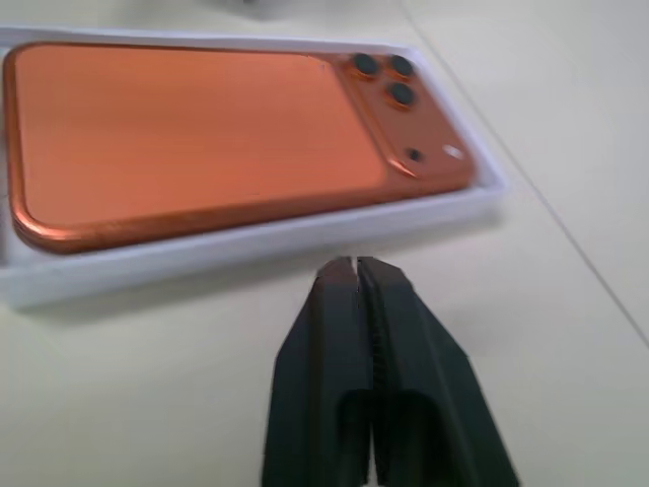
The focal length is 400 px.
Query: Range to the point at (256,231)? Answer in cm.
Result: Roughly 12.4 centimetres
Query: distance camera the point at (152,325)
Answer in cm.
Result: Roughly 11.3 centimetres
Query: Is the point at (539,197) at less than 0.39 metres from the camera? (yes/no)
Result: Yes
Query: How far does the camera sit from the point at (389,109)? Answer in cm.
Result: Roughly 17.7 centimetres
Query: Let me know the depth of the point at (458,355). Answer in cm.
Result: Roughly 6.5 centimetres
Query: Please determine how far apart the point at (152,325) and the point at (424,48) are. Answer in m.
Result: Roughly 0.225 metres
